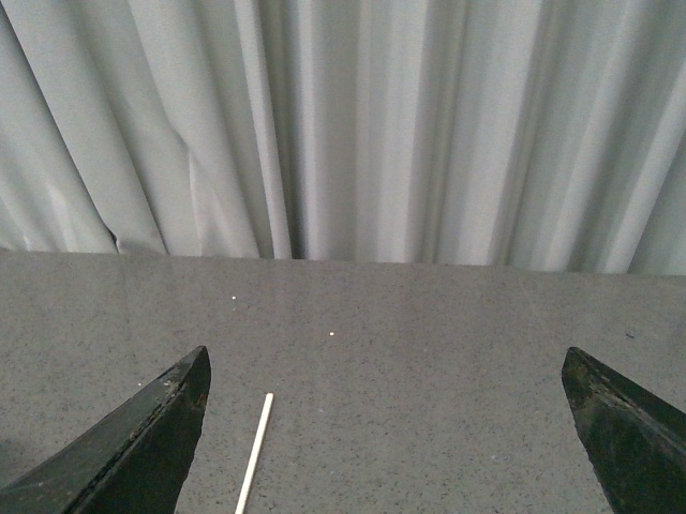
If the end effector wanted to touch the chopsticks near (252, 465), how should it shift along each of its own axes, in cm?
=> 9.1 cm left / 28.1 cm down / 16.4 cm forward
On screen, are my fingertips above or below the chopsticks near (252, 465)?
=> above
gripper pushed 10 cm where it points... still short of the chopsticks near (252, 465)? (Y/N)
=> Y
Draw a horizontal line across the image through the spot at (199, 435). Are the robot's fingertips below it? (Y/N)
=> N
